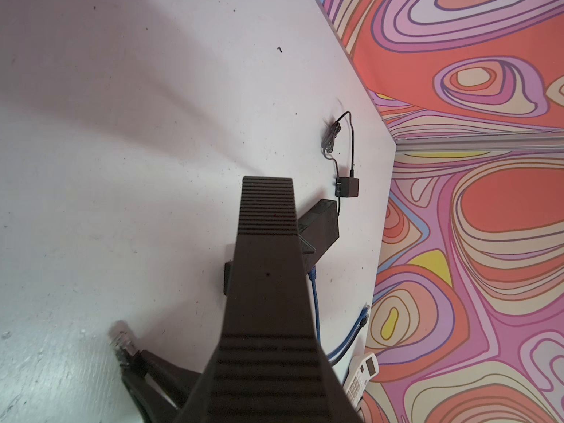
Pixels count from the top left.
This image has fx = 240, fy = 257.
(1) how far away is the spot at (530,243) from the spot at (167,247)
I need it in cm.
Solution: 81.2 centimetres
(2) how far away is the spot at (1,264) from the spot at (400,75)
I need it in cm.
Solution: 64.7 centimetres
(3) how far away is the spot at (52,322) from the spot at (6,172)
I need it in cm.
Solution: 9.2 centimetres
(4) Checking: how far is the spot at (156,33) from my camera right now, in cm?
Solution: 18.1 centimetres
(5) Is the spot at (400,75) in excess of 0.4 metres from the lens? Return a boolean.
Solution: True
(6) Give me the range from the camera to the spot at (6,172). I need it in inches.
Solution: 5.0 inches
